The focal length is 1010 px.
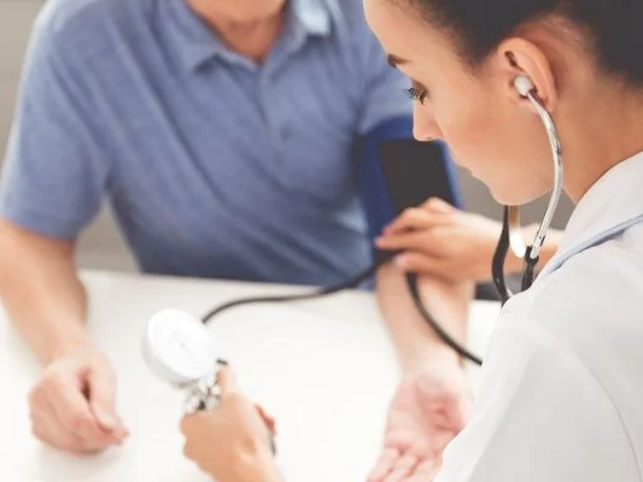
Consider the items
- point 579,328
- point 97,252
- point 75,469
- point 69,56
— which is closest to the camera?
point 579,328

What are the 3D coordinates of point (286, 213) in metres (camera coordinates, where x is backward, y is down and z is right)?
(-1.14, -0.03, -0.04)

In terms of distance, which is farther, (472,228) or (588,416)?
(472,228)

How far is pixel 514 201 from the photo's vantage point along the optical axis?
63cm

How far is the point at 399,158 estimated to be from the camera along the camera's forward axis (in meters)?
1.06

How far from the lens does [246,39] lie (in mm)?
1059

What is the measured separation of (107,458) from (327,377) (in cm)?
21

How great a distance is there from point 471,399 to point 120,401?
31 centimetres

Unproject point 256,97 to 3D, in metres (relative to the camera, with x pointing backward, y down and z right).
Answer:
(-1.06, -0.15, -0.07)

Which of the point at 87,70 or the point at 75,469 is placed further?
the point at 87,70

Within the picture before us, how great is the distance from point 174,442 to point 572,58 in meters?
0.51

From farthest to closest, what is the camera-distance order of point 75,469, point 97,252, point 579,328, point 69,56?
point 97,252 > point 69,56 > point 75,469 > point 579,328

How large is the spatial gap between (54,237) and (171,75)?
212 mm

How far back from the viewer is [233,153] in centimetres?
108

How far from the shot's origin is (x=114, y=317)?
1019mm

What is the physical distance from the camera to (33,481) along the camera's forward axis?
0.83 meters

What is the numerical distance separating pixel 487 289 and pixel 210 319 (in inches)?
14.9

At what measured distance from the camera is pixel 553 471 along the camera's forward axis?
0.52m

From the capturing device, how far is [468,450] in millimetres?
569

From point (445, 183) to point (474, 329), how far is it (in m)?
0.17

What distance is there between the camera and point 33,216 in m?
1.04

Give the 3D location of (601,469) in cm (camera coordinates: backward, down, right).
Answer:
(-51, 12, 14)

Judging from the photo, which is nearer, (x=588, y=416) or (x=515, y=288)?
(x=588, y=416)
